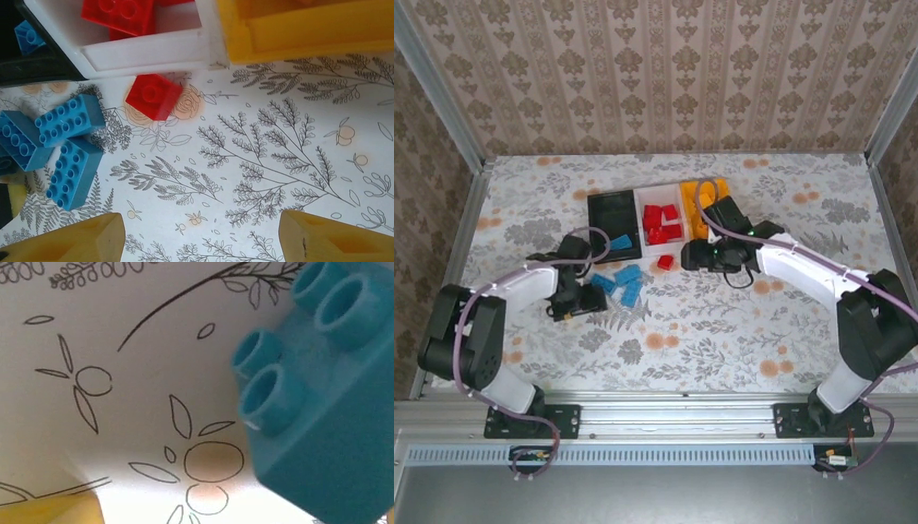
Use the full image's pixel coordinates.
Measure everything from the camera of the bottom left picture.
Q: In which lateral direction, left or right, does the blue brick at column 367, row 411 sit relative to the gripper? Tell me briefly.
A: Right, I think.
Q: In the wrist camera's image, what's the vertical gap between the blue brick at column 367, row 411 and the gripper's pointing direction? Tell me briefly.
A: Target offset 43 mm up.
